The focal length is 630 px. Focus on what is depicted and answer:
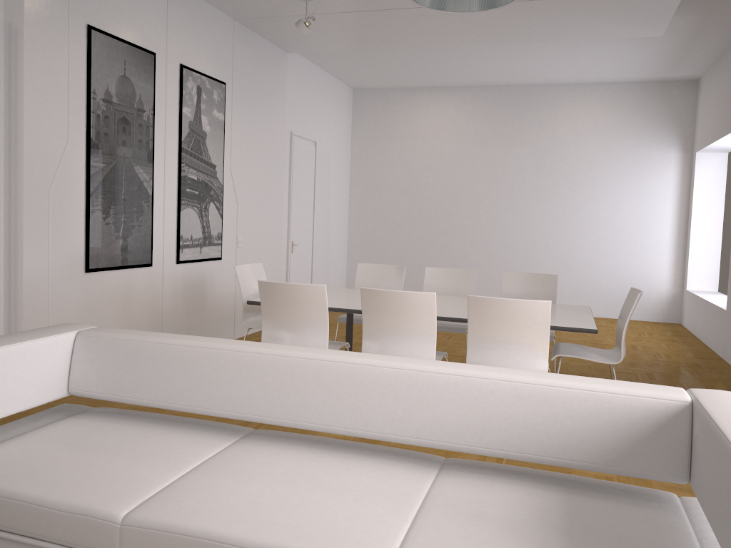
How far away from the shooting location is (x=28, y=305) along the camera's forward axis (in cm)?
415

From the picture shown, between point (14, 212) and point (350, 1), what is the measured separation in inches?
134

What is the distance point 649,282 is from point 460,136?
142 inches

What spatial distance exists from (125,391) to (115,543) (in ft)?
2.63

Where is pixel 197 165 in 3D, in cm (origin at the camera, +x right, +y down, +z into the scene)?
(-157, -89, 592)

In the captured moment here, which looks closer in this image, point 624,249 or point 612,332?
point 612,332

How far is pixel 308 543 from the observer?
1.60m

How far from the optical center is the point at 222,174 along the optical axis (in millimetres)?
6356

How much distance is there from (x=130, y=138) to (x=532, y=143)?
21.4 ft

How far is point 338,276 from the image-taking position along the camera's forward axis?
34.1 feet

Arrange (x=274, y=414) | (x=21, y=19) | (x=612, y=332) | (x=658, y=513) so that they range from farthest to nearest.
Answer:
(x=612, y=332), (x=21, y=19), (x=274, y=414), (x=658, y=513)

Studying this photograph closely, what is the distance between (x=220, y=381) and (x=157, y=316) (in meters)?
3.41

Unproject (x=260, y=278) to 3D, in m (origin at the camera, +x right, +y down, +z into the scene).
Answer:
(-0.89, 0.15, 5.40)

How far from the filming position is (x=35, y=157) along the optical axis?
4141mm

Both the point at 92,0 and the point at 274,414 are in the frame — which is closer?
the point at 274,414

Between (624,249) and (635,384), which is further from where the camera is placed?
(624,249)

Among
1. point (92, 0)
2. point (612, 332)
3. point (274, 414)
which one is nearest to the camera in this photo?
point (274, 414)

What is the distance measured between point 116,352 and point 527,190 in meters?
8.22

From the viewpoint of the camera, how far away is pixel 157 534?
66.1 inches

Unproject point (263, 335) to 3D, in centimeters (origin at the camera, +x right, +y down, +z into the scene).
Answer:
(-68, 50, 420)

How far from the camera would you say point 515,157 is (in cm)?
980

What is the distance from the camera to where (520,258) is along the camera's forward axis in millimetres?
9863

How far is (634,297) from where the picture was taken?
4.43m
